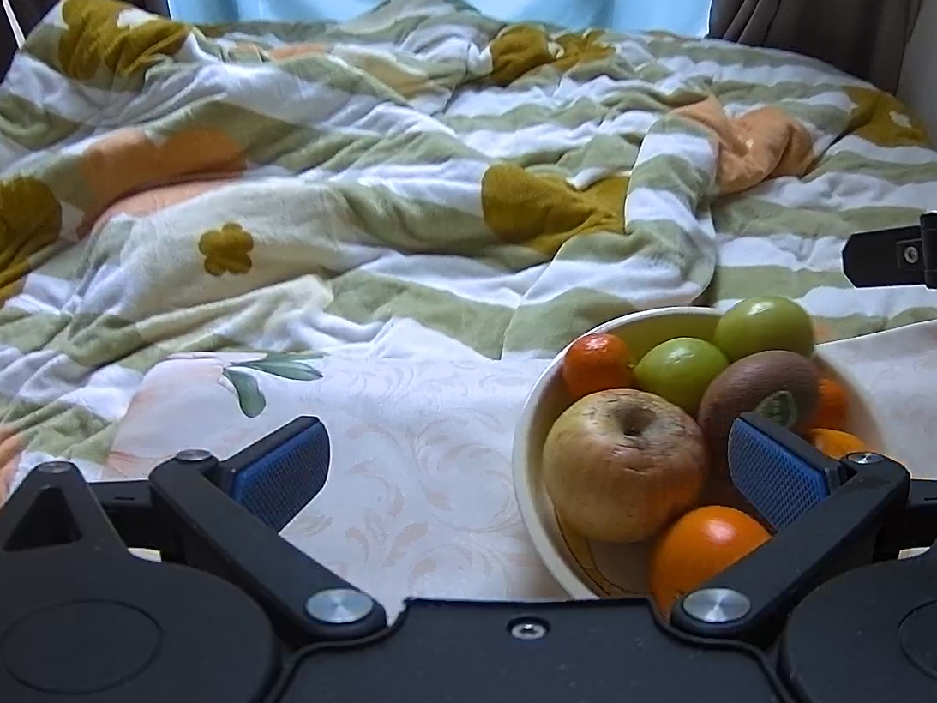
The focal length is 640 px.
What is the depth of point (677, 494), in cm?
23.9
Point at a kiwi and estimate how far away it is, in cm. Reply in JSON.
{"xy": [756, 386], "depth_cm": 25.1}
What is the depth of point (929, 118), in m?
1.11
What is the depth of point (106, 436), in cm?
48.2
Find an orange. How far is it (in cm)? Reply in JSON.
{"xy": [705, 544], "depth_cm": 21.9}
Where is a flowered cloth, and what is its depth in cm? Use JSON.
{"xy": [400, 450], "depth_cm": 31.6}
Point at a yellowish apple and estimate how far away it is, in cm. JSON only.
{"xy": [623, 476], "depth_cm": 23.8}
